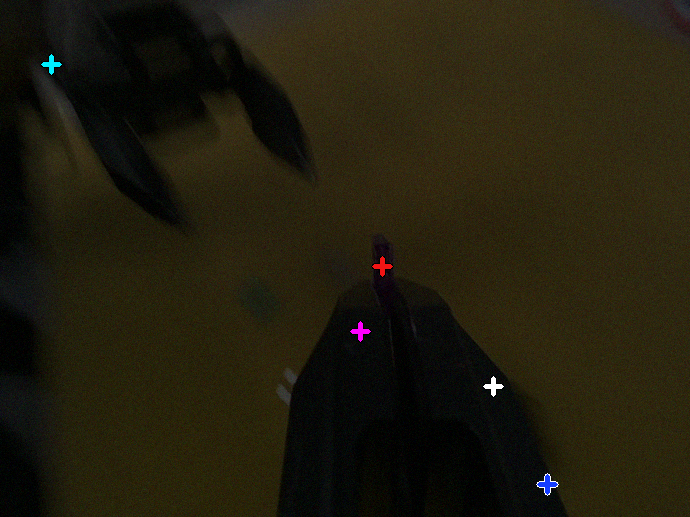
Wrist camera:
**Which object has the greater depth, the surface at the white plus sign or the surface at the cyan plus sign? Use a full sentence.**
Of the surface at the white plus sign and the surface at the cyan plus sign, the one sitting further away is the surface at the cyan plus sign.

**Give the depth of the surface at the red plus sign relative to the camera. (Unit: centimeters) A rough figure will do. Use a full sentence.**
Measured from the camera, the surface at the red plus sign is 9 cm away.

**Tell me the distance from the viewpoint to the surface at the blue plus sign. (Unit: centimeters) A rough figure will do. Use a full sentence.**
The image puts the surface at the blue plus sign at a depth of 5 cm.

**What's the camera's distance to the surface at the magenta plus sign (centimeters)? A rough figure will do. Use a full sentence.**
From the viewpoint of this photo, the surface at the magenta plus sign is 7 cm away.

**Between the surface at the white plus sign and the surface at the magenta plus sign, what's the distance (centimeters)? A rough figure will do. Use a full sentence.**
The surface at the magenta plus sign lies at a distance from the surface at the white plus sign of about 2 cm.

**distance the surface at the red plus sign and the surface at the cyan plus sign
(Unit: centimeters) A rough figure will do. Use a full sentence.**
A string stretched from the surface at the red plus sign to the surface at the cyan plus sign would measure 18 cm.

